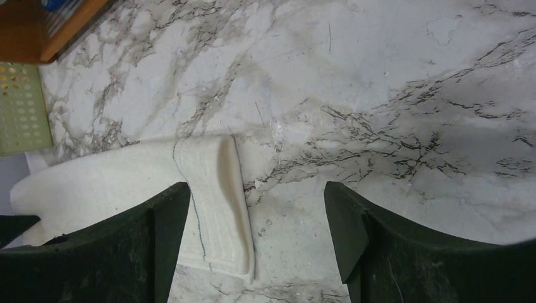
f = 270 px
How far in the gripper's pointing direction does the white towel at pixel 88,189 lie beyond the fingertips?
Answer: about 166 millimeters
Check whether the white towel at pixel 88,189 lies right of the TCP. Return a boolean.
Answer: false
